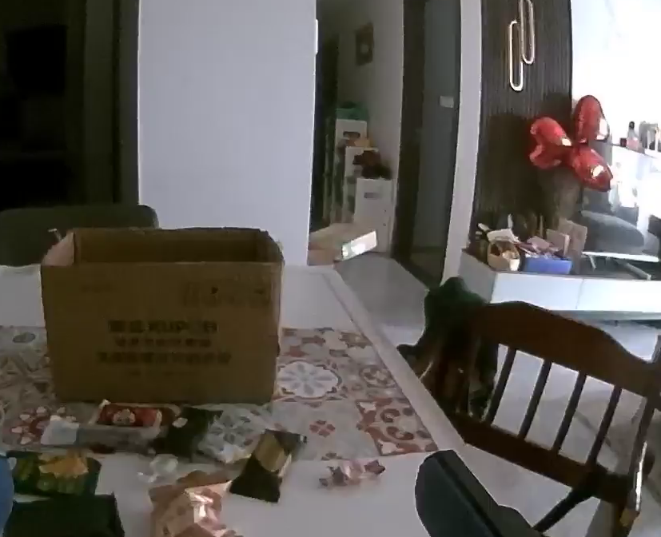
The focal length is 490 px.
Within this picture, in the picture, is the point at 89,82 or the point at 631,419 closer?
the point at 89,82

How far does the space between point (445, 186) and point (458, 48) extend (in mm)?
908

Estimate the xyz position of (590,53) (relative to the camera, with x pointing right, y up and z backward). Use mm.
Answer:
(1719, 1349, -2605)

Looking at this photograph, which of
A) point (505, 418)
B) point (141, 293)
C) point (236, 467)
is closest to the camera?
point (236, 467)

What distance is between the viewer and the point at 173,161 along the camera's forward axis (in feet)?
5.138

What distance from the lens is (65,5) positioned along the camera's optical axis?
57.71 inches

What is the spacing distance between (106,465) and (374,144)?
13.527ft

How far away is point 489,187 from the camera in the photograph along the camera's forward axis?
2706 mm

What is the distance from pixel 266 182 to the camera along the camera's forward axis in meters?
1.671

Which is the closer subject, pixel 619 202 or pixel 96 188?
pixel 96 188

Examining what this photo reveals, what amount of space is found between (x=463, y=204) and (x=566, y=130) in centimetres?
83.4

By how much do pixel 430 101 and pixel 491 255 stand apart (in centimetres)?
144.1

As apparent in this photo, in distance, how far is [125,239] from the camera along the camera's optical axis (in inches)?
21.18

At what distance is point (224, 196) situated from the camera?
5.408 feet

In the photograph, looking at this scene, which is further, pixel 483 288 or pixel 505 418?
pixel 483 288

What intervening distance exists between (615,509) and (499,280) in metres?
1.951

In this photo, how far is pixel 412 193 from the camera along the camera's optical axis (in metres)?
3.761

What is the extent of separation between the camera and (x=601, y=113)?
8.461 feet

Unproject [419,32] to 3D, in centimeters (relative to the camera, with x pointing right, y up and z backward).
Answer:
(75.2, 177.4, -341.9)

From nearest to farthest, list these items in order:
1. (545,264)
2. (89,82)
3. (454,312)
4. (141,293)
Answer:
(141,293) → (454,312) → (89,82) → (545,264)

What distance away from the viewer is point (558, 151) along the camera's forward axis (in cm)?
255.8

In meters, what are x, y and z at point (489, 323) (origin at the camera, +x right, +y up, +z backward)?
(0.230, -0.073, -0.679)

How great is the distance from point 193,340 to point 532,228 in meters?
2.636
